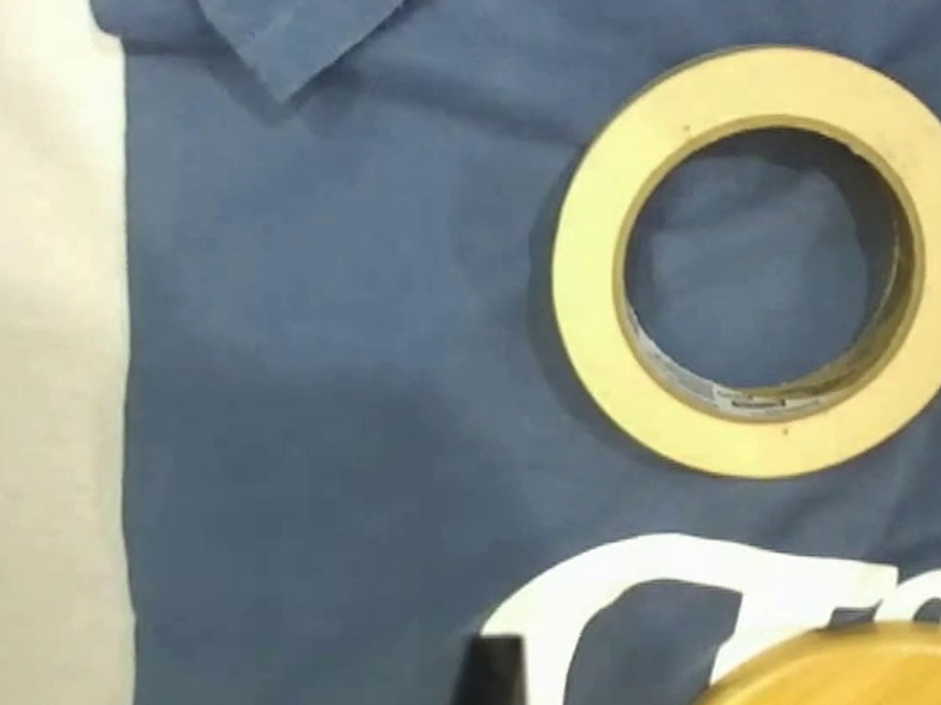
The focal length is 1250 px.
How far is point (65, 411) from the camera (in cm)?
38.7
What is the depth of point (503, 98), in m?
0.345
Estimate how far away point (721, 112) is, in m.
0.336
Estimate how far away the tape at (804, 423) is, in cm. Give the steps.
True span ≈ 12.1 cm
Edges: (769, 47), (769, 476)
Apparent span = 476 - 47 = 429 px
Depth = focal length · true span / apparent span = 1250 · 12.1 / 429 = 35.3 cm
